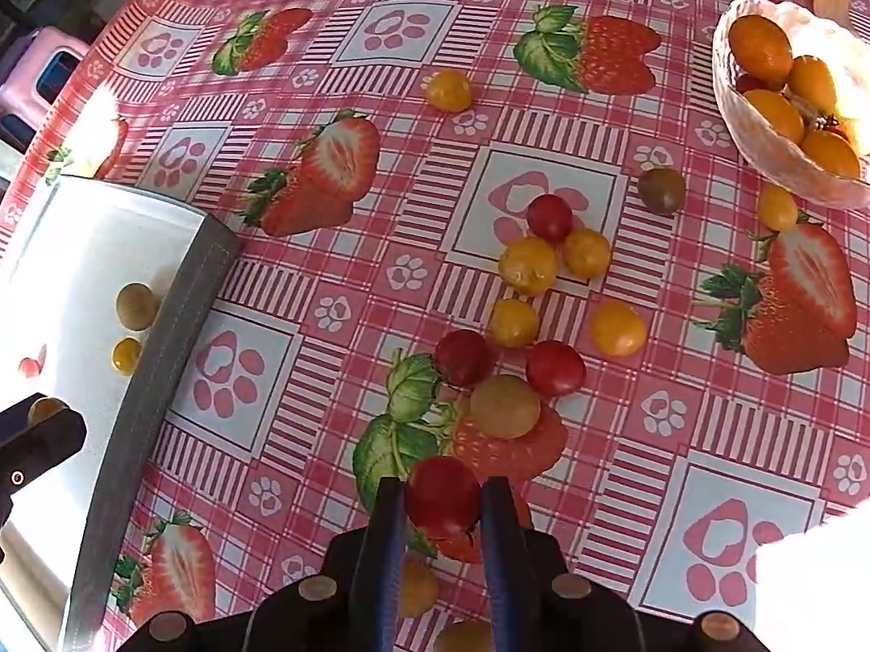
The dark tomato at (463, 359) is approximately 1 inch in width.
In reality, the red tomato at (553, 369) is 1 inch wide.
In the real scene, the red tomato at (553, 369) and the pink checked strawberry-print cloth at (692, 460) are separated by 3 inches, point to point.
